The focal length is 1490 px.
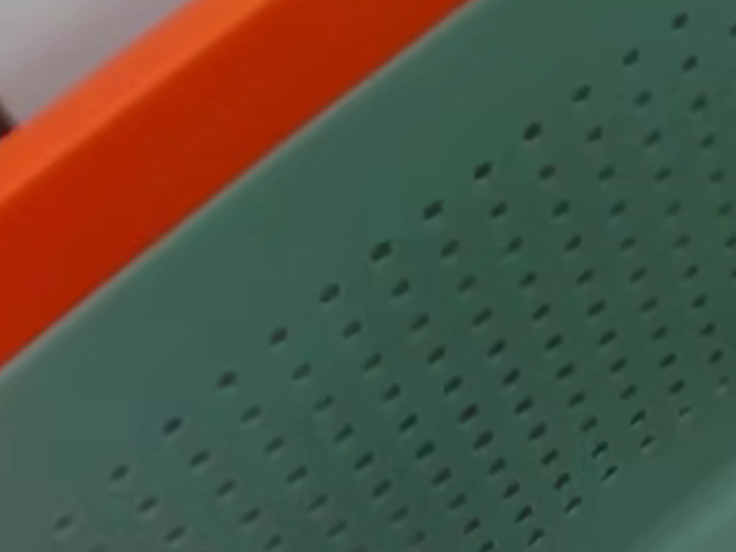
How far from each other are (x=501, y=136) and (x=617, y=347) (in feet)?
0.225

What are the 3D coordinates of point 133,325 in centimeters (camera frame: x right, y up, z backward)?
(-3.2, -0.7, -20.6)

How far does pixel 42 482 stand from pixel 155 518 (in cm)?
2.4

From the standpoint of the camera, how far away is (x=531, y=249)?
9.67 inches

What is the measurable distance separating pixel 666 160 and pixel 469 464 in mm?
67

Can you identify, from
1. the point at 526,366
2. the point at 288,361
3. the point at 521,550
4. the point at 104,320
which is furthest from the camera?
the point at 521,550

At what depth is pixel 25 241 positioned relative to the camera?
0.187m

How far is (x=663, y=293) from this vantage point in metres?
0.276

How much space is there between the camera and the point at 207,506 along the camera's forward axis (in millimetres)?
237

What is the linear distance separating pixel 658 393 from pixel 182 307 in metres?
0.122

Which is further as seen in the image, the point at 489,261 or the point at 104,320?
the point at 489,261

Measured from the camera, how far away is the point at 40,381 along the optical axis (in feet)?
0.661

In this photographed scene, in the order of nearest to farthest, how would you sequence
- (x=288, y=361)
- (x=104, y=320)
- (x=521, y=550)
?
(x=104, y=320) < (x=288, y=361) < (x=521, y=550)

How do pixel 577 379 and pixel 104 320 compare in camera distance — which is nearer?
pixel 104 320

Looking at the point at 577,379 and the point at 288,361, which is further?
the point at 577,379

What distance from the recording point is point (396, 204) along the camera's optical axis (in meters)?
0.221

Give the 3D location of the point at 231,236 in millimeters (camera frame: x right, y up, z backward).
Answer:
(-19, 5, -207)

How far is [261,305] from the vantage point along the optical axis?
0.715ft

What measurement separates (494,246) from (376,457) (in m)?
0.043

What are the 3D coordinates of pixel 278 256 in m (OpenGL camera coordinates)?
(-0.013, 0.003, -0.214)

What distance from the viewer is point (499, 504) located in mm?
287

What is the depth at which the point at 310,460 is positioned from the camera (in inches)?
9.66

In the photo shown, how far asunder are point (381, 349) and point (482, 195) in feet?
0.099
